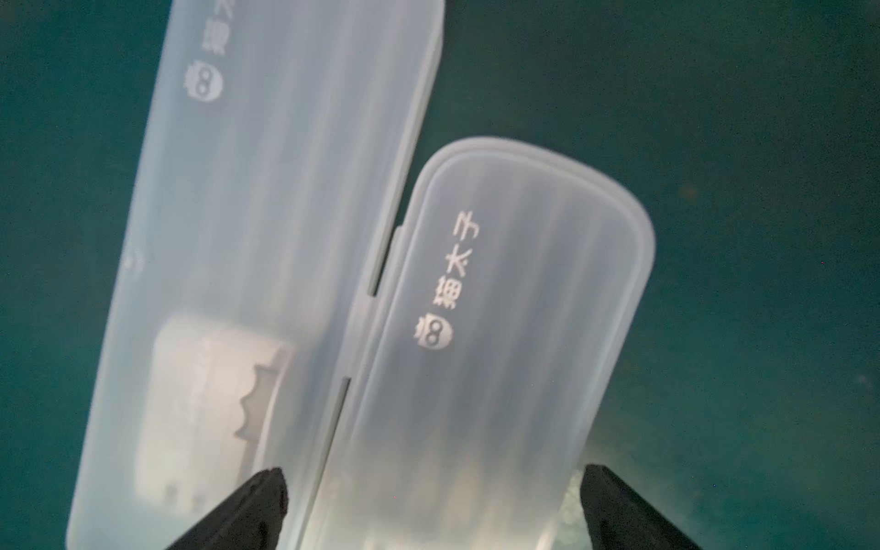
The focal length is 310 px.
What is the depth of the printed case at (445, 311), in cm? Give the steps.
Physical span: about 16.9 cm
Edges: (123, 250), (620, 345)
Span in pixels = sqrt((620 - 123)^2 + (345 - 250)^2) = 506 px
Distance from the camera = focal length * physical span / span in pixels = 310 * 16.9 / 506 = 10.4 cm
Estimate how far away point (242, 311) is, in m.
0.102
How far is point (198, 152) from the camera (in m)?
0.098
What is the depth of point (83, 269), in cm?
10.4
